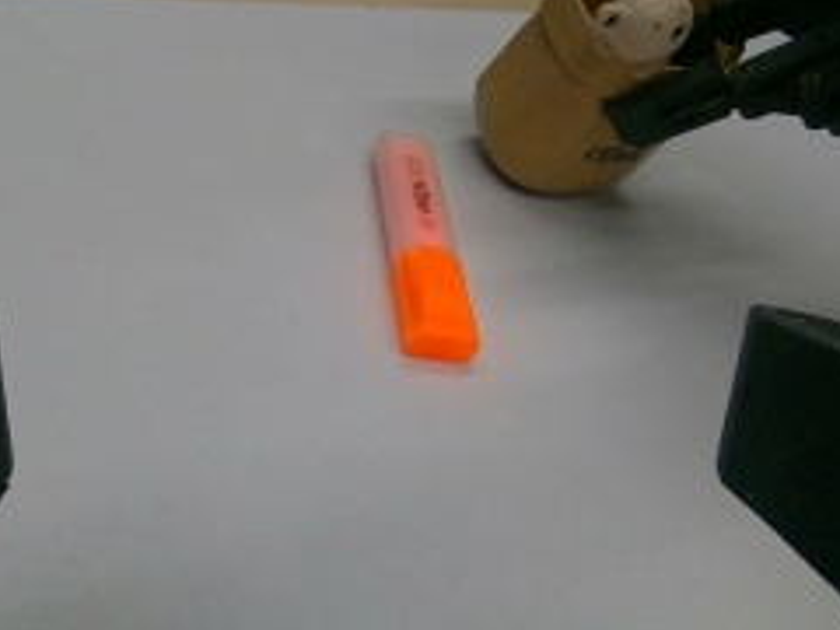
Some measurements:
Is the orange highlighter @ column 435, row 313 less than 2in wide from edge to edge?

yes

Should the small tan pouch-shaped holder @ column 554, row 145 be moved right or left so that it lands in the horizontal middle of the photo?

left

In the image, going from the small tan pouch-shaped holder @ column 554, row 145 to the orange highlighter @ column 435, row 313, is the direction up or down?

down

